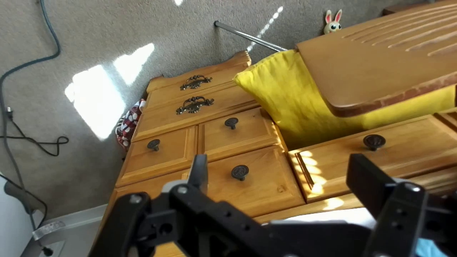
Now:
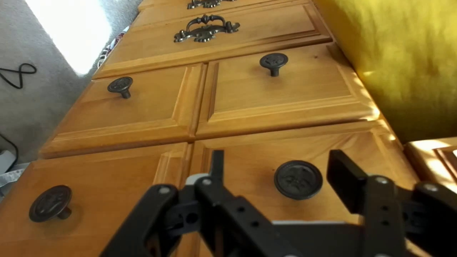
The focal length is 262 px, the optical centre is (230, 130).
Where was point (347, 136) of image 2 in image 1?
[264, 153]
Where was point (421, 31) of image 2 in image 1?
[293, 102]
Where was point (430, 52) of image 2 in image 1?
[300, 110]
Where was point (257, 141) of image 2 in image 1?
[226, 161]
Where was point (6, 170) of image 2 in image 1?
[38, 226]
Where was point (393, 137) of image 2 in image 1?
[284, 151]
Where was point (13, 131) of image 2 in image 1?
[45, 191]
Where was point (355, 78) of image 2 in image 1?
[272, 125]
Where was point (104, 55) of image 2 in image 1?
[121, 123]
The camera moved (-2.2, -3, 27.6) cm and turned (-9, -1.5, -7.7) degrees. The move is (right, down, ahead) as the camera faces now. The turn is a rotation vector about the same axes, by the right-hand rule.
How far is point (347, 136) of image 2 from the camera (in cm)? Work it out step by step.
Match in image 1: (264, 153)
Lens distortion: small
Corrected for the turn = (264, 153) rotated by (9, 1.5, 7.7) degrees = (270, 117)
Disparity in x = 270 - 347 = -77 px
Pixels from centre = 270 - 230 = 40 px
Depth = (focal length * move right - pixels from centre * move ahead) / disparity = (262 * (-2.2) - 40 * 27.6) / (-77) = (-576.4 - 1104) / (-77) = -1680.4 / (-77) = 21.8 cm
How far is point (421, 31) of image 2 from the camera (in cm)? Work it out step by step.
Match in image 1: (293, 102)
Lens distortion: small
Corrected for the turn = (293, 102) rotated by (9, 1.5, 7.7) degrees = (308, 69)
Disparity in x = 308 - 421 = -113 px
Pixels from centre = 308 - 230 = 78 px
Depth = (focal length * move right - pixels from centre * move ahead) / disparity = (262 * (-2.2) - 78 * 27.6) / (-113) = (-576.4 - 2152.8) / (-113) = -2729.2 / (-113) = 24.2 cm
